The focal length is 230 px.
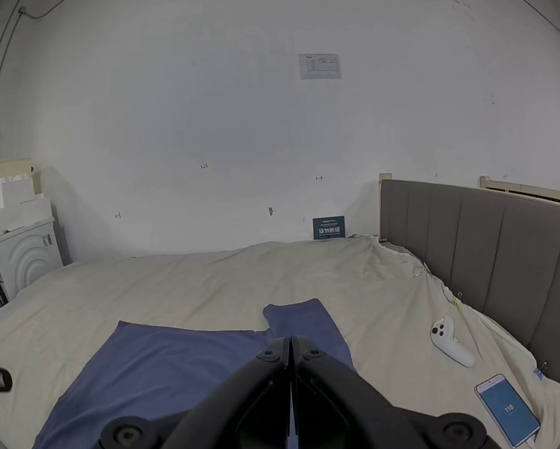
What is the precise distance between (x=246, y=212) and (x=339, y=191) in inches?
20.34

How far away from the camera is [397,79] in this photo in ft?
3.546

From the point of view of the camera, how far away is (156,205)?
1.255 metres

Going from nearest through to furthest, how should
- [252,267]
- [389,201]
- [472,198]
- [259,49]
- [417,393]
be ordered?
[417,393] → [472,198] → [252,267] → [389,201] → [259,49]

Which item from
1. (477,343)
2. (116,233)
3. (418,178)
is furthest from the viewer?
(116,233)

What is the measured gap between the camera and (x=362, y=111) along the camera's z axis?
113.4 centimetres

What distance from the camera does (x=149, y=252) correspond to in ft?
4.310

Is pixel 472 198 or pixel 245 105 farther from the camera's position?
pixel 245 105

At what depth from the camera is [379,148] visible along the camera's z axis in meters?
1.172

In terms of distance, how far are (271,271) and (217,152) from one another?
72.1cm

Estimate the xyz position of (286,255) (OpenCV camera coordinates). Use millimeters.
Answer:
(28, 138, 1023)

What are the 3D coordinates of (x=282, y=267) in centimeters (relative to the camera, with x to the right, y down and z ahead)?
(0.8, 16.7, 89.3)

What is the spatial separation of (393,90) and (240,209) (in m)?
1.114

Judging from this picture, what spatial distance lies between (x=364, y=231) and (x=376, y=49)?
1.102 meters

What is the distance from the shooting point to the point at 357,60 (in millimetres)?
1067

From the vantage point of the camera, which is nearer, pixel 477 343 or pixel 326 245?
pixel 477 343

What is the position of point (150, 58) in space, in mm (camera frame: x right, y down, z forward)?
(-809, -1029, 1064)

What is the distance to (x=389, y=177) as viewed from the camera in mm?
1111

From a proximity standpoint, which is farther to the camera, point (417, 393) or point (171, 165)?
point (171, 165)

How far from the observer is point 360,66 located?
3.528 feet

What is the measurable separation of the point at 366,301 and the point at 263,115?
1026 millimetres

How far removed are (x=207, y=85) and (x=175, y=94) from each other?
0.642 ft

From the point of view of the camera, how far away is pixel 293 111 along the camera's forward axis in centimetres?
114.6
